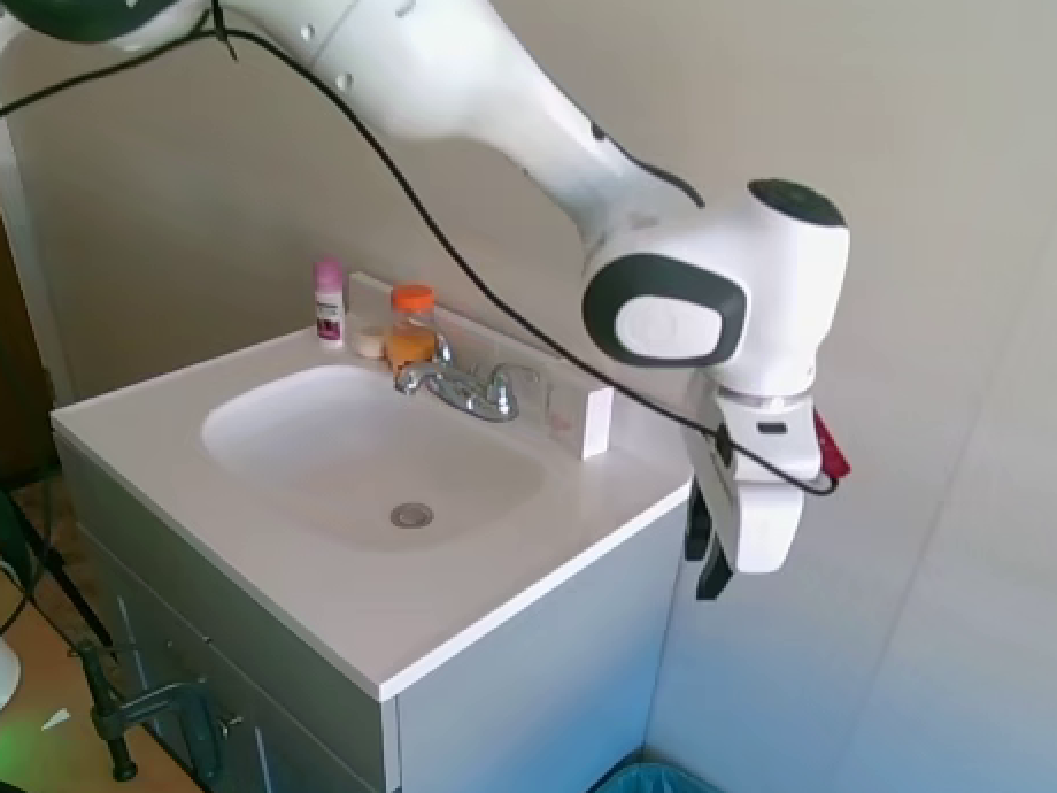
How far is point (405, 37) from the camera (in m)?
0.492
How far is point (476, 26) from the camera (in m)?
0.512
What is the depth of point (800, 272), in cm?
57.4
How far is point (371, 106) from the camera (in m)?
0.525
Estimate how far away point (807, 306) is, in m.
0.589
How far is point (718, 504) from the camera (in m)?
0.696
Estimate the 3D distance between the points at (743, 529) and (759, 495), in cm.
2.7
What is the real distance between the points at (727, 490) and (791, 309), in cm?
14.6
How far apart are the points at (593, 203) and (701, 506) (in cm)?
27.1
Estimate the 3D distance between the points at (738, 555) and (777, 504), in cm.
4.7
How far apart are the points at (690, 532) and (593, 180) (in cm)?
31.0
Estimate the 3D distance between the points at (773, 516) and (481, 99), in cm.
33.9
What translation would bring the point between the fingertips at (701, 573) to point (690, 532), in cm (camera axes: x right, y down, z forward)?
-1.1, -3.7, -0.3
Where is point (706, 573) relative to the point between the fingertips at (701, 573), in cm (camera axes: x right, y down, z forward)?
-0.7, -0.3, -4.9
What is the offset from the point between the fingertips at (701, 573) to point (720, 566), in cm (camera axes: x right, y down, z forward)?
0.3, -0.9, -5.5
